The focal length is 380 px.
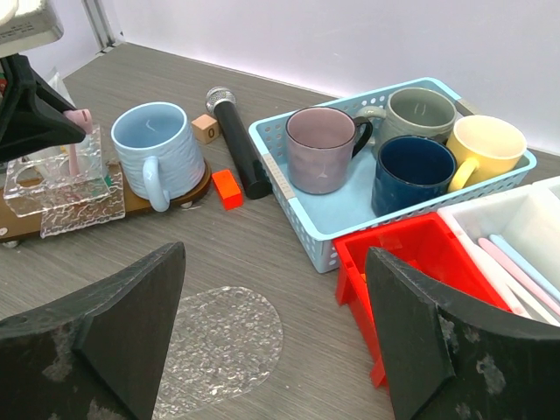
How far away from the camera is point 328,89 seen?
0.697 meters

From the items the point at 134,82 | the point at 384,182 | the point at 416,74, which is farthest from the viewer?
the point at 134,82

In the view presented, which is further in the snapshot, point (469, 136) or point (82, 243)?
point (82, 243)

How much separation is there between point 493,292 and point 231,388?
0.260 meters

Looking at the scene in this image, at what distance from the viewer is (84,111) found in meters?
0.329

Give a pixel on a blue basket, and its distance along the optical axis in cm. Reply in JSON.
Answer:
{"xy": [326, 214], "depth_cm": 49.9}

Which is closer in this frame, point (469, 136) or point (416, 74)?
point (469, 136)

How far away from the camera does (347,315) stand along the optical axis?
40.9 centimetres

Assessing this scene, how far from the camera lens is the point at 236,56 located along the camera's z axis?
2.446 feet

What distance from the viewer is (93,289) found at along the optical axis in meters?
0.098

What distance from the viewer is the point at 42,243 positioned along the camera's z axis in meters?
0.480

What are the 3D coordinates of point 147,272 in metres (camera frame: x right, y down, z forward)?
(-0.039, 0.019, 0.112)

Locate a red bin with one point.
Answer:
(405, 254)

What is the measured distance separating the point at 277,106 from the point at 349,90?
13.4 cm

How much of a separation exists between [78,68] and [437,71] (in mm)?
746

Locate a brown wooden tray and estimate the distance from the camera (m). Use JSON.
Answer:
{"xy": [3, 223], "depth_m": 0.468}

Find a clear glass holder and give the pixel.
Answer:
[55, 175]

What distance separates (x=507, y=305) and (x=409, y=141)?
0.718ft

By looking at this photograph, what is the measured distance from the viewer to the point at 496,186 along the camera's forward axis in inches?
16.82

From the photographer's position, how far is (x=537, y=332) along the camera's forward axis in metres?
0.064

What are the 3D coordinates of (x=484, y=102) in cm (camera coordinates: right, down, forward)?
(32.0, -16.8, 58.9)
